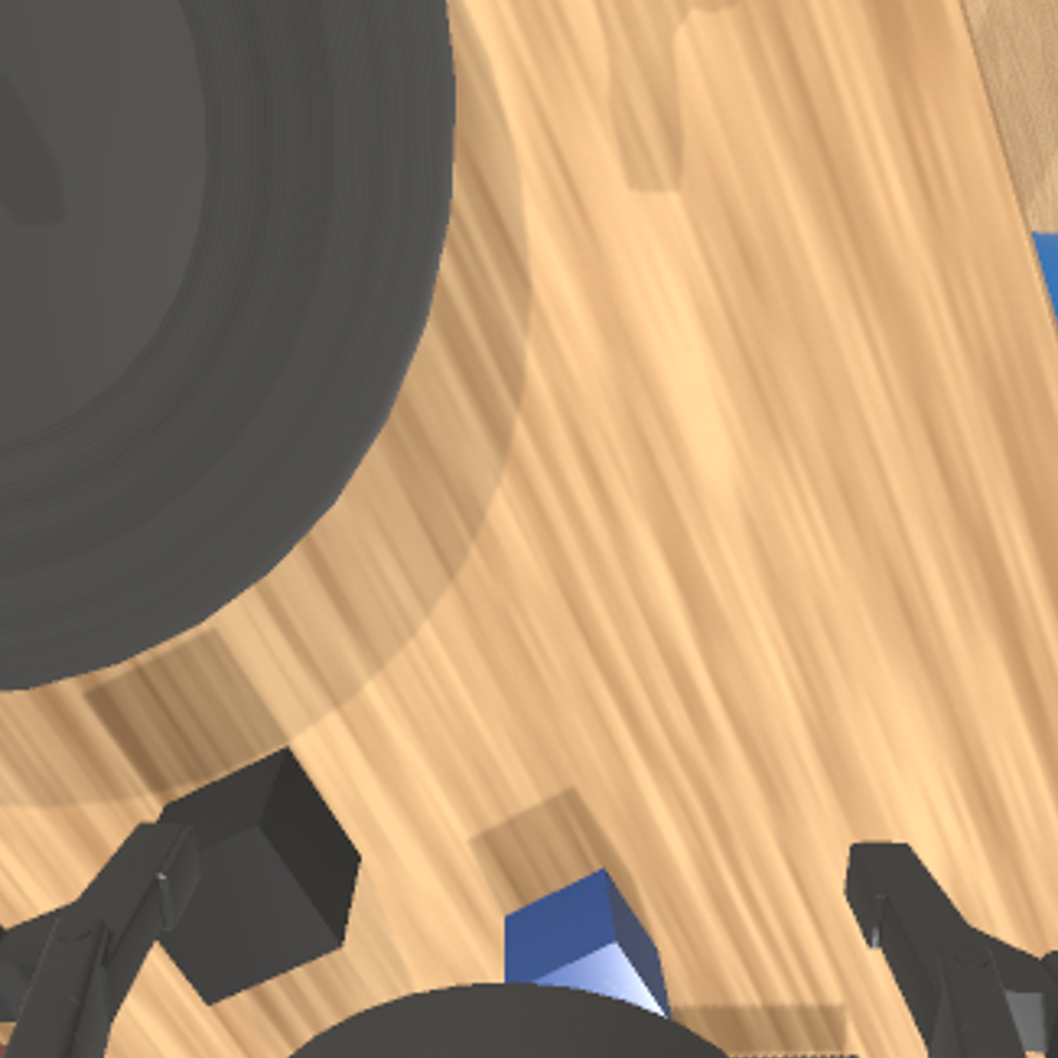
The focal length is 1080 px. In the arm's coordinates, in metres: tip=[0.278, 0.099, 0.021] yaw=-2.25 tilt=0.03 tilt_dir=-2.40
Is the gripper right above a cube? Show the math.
Cube: pixel (262, 877)
Where the gripper would land: (513, 625)
Gap right in the picture ≈ -0.058 m
Gap up in the picture ≈ -0.048 m
Picture right, in the arm's axes = (cos(yaw), sin(yaw)) = (cos(-2.25), sin(-2.25)) = (-0.628, -0.778)
Picture up, in the arm's axes = (-sin(yaw), cos(yaw)) = (0.778, -0.628)
Move = gap right × picture right + gap up × picture up = -0.058 × (-0.628, -0.778) + (-0.048) × (0.778, -0.628) = (-0.001, 0.075) m
Target = tip + move = (0.278, 0.099) + (-0.001, 0.075) = (0.277, 0.174) m
Length of the move = √((-0.001)² + 0.075²) = 0.075 m
Lined up (within 0.02 m)? 0.075 ≥ 0.02, so no
